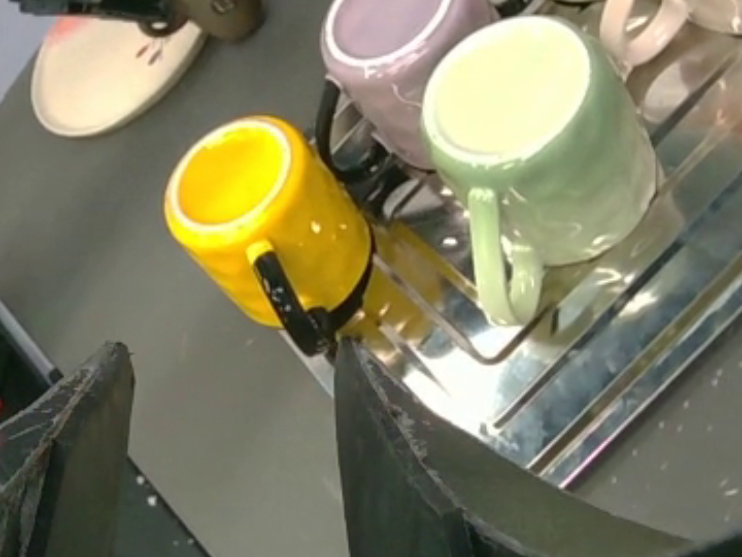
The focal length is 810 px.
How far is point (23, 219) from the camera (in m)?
0.67
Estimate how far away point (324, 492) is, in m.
0.41
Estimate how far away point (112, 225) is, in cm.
59.9
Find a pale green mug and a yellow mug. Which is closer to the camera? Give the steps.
Pale green mug: at (534, 135), depth ≈ 32.0 cm
Yellow mug: at (260, 211), depth ≈ 38.5 cm
Compare the depths: 32.0 < 38.5
Closer: pale green mug
